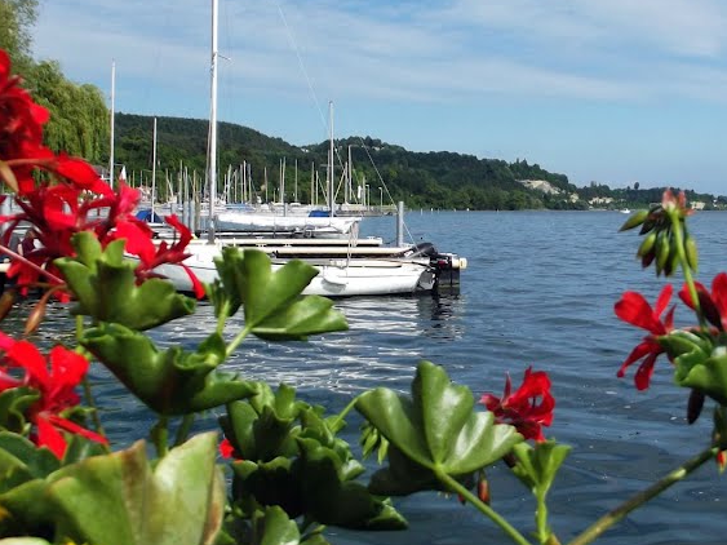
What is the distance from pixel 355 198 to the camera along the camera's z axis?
3042 inches

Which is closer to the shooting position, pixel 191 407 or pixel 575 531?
pixel 191 407

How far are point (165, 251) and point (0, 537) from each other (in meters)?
0.42

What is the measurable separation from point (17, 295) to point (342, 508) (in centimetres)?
49

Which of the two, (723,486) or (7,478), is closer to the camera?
(7,478)

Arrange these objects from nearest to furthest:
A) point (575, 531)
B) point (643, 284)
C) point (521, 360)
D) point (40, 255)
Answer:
1. point (40, 255)
2. point (575, 531)
3. point (521, 360)
4. point (643, 284)

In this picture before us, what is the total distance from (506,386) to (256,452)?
1.32ft

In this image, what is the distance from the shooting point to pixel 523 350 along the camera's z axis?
1061 centimetres

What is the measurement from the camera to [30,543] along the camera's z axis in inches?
34.6

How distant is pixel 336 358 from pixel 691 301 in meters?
9.24

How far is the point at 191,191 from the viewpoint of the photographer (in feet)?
229

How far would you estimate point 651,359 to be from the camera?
112cm

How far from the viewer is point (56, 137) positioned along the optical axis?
94.3 feet

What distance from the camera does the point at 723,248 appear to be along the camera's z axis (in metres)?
39.9

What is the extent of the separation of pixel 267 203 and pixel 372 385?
5342 centimetres

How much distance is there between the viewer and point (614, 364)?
888cm

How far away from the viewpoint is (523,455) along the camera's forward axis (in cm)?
111

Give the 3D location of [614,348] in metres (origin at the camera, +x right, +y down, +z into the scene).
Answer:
(2.64, 0.80, 9.94)

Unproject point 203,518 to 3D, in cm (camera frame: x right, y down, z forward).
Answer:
(-14, 22, 88)

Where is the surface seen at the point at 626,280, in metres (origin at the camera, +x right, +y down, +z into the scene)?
(5.85, 0.20, 20.92)

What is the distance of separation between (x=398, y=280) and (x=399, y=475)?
15.6 m

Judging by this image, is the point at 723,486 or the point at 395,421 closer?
the point at 395,421

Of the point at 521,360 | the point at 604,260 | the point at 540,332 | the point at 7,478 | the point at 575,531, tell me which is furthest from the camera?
the point at 604,260
